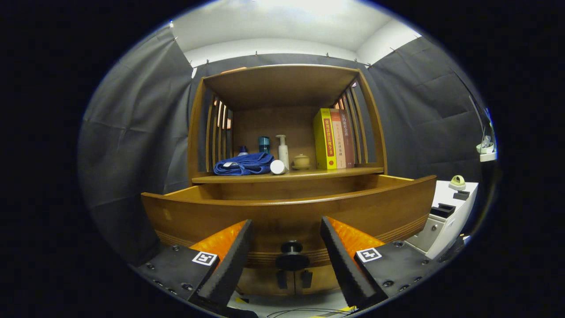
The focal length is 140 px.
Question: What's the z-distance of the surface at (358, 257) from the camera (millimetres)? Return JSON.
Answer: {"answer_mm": 62}

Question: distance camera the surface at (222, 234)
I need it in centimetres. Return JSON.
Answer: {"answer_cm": 10.8}

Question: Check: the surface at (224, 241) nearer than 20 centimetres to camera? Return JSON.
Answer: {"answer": true}

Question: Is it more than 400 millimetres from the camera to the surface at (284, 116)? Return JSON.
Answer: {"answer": true}

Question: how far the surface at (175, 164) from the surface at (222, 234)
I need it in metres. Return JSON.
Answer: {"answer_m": 1.140}

